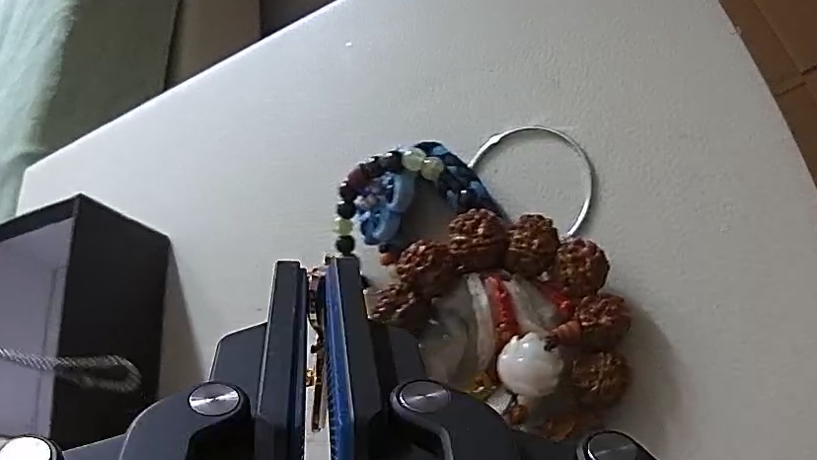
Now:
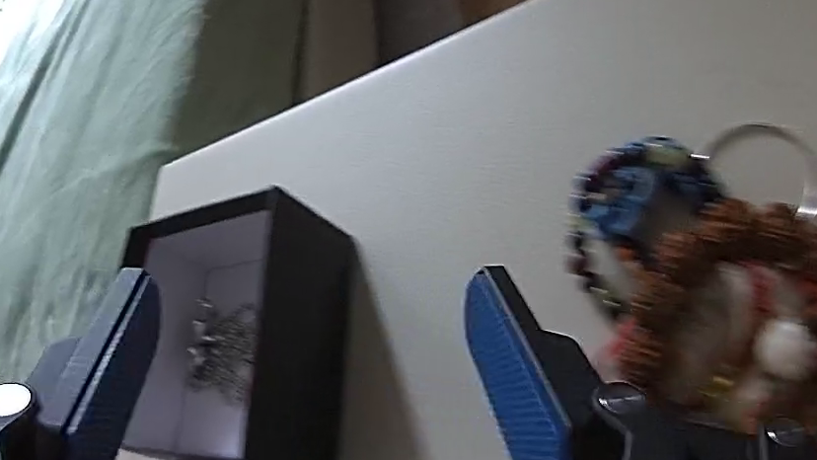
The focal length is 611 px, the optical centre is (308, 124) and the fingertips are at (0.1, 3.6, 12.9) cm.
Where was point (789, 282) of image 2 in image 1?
[540, 297]
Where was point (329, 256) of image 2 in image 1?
[139, 257]
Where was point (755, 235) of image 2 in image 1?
[504, 248]
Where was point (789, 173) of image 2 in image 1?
[565, 177]
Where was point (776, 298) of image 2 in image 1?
[522, 314]
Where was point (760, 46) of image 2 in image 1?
[548, 46]
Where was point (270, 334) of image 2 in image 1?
[69, 335]
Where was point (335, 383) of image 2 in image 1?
[148, 376]
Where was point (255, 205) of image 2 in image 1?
[65, 212]
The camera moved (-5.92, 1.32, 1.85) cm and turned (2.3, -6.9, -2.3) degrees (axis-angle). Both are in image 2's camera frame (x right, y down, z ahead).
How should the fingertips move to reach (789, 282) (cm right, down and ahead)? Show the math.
Match in image 1: (540, 297)
Lens distortion: too large to triangulate
Depth by eye ≈ 13.8 cm
Right of the camera ≈ 14.7 cm
Down from the camera ≈ 4.8 cm
Offset = (right, down, depth) - fingertips = (14.7, 4.8, 13.8) - (0.1, 3.6, 12.9) = (14.6, 1.2, 0.9) cm
Between the fingers? no
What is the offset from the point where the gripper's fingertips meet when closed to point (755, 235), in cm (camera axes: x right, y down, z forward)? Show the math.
Match in image 1: (504, 248)
Lens distortion: too large to triangulate
Depth by eye ≈ 14.6 cm
Right of the camera ≈ 13.5 cm
Down from the camera ≈ 3.3 cm
Offset = (right, down, depth) - fingertips = (13.5, 3.3, 14.6) - (0.1, 3.6, 12.9) = (13.4, -0.3, 1.7) cm
Between the fingers? no
